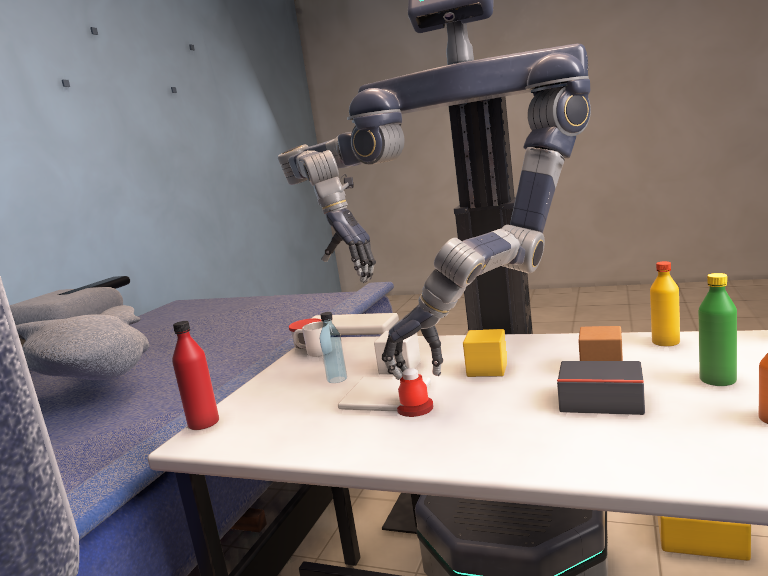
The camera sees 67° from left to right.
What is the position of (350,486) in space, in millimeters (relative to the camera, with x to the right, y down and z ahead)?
(-55, 324, 946)

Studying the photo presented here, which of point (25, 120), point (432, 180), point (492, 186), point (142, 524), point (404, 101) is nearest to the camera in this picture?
point (142, 524)

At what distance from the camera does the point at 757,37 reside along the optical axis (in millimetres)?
3616

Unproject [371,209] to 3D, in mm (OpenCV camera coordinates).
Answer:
(-104, -653, 4822)

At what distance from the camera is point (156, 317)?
2.65 meters

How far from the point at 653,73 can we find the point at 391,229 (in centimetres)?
218.9

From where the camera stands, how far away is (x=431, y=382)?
1.24m

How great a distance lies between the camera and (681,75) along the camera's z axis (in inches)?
149.97

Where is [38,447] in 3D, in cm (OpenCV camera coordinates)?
(-24.0, 11.1, 40.3)

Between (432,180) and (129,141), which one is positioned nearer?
(129,141)

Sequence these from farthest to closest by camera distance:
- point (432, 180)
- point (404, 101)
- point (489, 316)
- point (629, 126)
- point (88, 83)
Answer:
point (432, 180), point (629, 126), point (88, 83), point (489, 316), point (404, 101)

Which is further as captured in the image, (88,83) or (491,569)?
(88,83)

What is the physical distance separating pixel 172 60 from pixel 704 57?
3.30 metres

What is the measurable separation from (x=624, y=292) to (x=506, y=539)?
3086 mm

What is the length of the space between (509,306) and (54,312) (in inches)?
60.07

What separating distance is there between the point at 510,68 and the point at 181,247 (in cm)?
245.9

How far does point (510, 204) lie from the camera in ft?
4.81

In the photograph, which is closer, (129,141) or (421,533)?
(421,533)

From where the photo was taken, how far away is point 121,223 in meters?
2.87

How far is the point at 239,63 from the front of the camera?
385.6cm

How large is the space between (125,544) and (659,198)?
3.95 meters

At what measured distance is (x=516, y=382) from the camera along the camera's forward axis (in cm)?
118.0

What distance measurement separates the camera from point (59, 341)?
149.0cm
